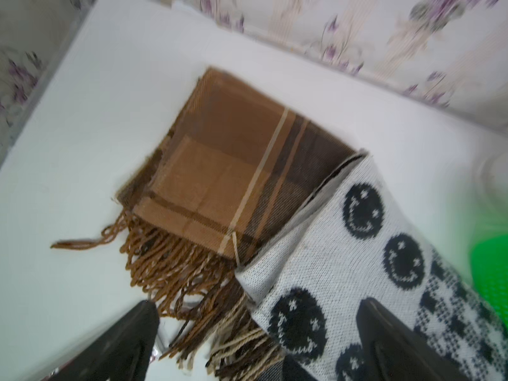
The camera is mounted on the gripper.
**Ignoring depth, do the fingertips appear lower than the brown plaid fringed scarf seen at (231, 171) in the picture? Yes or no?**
Yes.

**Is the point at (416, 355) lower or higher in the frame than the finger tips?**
Lower.

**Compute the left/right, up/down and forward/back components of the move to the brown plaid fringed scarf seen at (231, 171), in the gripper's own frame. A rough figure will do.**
Left: 4 centimeters; down: 2 centimeters; forward: 20 centimeters.

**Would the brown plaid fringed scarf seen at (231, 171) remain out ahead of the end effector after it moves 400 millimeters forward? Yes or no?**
No.

